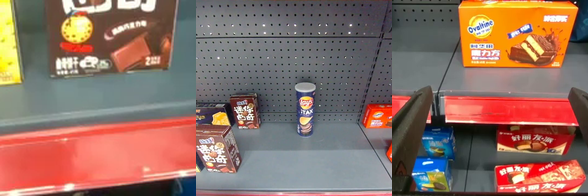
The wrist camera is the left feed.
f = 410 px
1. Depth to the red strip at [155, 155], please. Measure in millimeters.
275 mm.
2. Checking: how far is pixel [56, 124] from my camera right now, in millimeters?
270 mm.
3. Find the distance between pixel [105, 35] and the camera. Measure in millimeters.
295 mm.
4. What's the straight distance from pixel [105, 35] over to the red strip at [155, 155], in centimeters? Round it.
9 cm.
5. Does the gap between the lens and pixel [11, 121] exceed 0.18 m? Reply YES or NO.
YES.
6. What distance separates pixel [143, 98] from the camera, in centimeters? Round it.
29 cm.
